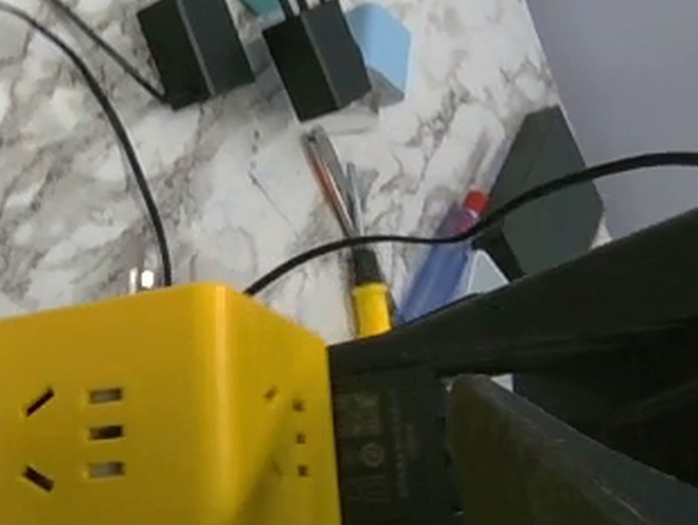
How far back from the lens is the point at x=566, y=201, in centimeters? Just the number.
68.8

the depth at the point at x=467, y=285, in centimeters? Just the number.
54.5

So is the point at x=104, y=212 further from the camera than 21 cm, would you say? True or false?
True.

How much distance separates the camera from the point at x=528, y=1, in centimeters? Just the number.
76.6

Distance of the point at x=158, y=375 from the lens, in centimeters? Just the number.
14.8

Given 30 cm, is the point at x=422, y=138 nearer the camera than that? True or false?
False.

